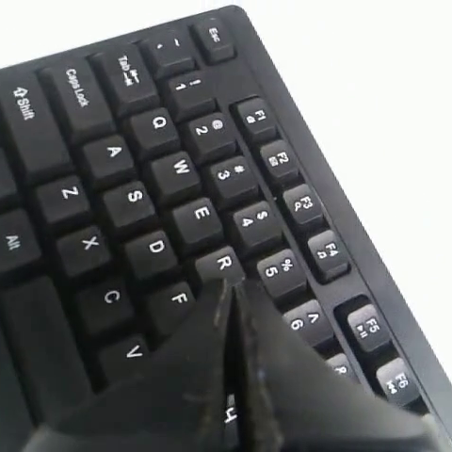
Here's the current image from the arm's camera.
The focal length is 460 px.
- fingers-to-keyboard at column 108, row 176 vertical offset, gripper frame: 1.1 in up
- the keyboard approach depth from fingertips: 2.1 in
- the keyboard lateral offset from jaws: 1.6 in left
